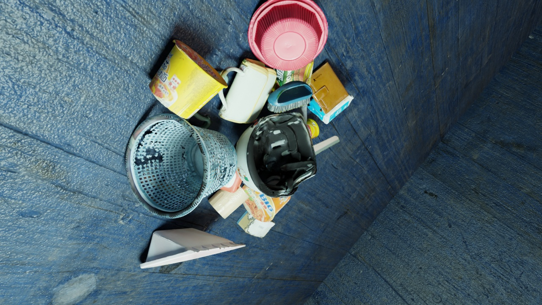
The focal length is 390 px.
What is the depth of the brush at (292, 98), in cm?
103.6
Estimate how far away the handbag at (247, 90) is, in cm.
97.7
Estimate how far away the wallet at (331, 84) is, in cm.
121.8
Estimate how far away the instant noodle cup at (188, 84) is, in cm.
80.8
